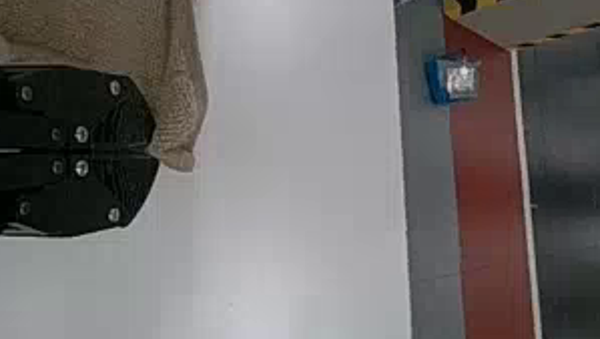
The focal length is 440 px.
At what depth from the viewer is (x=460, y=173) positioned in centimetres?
221.7

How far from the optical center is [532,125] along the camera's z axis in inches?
117.30

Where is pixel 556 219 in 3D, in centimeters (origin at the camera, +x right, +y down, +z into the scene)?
(182.2, 35.5, 307.8)

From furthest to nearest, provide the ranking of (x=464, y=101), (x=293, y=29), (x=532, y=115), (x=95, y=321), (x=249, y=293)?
(x=532, y=115)
(x=464, y=101)
(x=293, y=29)
(x=249, y=293)
(x=95, y=321)

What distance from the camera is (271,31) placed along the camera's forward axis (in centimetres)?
36.8

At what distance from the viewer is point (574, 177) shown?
346.5 centimetres

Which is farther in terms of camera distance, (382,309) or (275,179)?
(382,309)

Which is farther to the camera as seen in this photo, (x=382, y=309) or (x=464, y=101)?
(x=464, y=101)

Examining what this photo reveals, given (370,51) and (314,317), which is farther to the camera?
(370,51)

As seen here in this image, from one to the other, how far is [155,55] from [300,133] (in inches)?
5.59

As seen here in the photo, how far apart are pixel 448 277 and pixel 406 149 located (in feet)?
2.092

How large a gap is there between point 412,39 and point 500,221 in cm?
118.7

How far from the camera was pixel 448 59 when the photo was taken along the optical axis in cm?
204.2

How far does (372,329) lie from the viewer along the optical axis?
41.0cm

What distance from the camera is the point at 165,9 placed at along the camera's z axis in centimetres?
28.6

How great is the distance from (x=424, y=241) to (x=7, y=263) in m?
1.846

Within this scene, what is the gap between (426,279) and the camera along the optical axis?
6.225 feet

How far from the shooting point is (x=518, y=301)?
2.508 meters

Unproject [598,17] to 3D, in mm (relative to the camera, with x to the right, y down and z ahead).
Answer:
(1593, -813, 2251)

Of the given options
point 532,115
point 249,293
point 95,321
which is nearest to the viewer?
point 95,321

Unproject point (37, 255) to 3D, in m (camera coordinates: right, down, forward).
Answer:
(-0.147, 0.048, 0.245)

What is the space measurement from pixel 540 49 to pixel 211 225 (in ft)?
12.030

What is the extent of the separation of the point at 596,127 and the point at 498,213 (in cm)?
244.5
